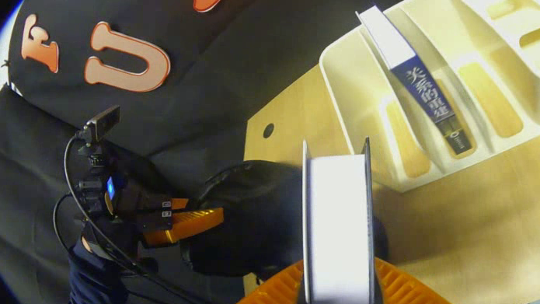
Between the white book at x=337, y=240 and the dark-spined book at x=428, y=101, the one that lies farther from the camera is the dark-spined book.
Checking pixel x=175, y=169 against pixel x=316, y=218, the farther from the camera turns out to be pixel x=175, y=169.
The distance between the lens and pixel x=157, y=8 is 0.45 metres.
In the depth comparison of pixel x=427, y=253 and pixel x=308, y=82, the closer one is pixel x=427, y=253.
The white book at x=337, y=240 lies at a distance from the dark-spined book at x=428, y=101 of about 0.19 metres.
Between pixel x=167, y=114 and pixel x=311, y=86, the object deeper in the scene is pixel x=167, y=114.
